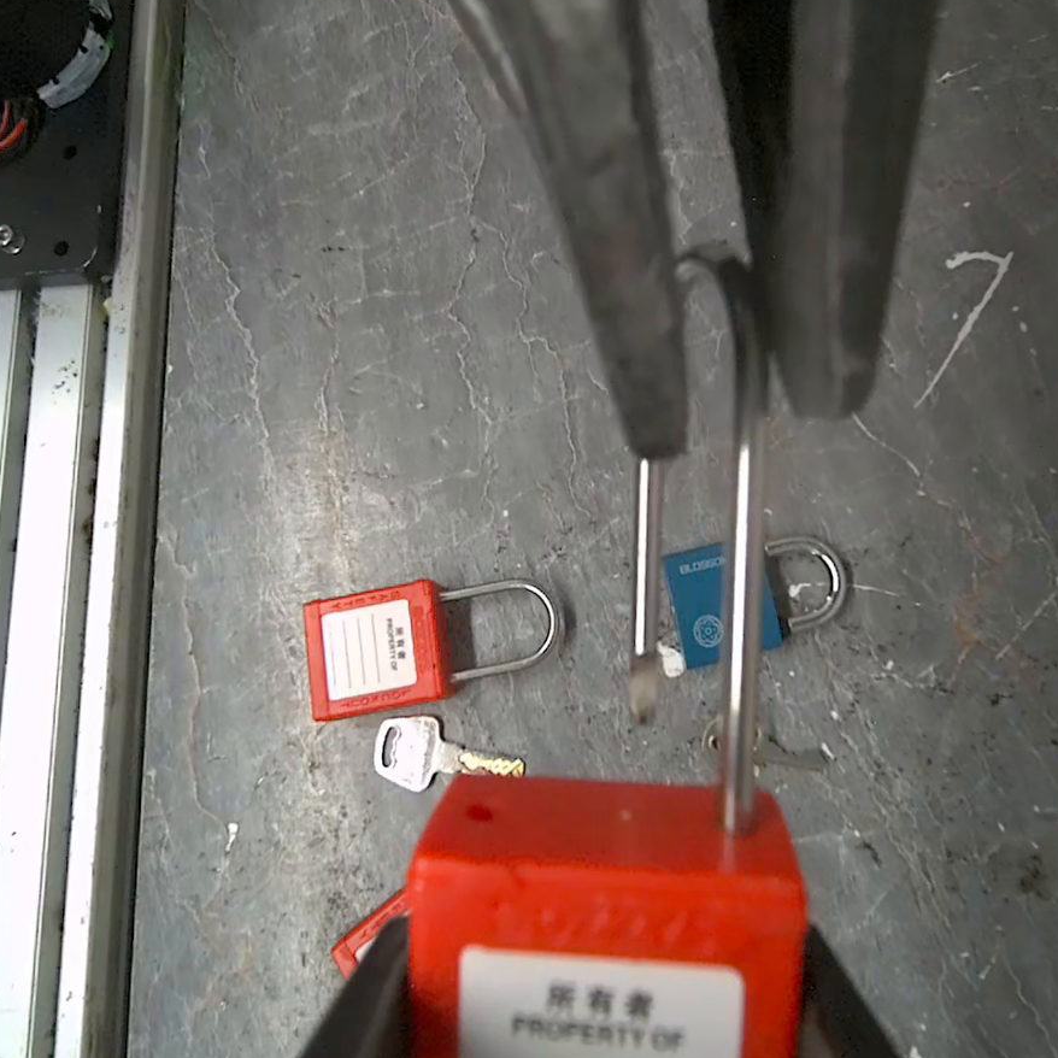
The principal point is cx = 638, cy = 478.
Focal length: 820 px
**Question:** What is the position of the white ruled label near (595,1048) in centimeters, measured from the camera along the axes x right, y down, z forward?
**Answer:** (0.0, 5.0, 7.8)

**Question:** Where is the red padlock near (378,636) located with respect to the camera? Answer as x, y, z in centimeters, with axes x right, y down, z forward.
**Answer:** (-7.5, 4.5, 27.7)

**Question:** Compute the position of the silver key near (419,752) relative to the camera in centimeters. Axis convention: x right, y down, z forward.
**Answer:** (-6.3, 8.5, 28.8)

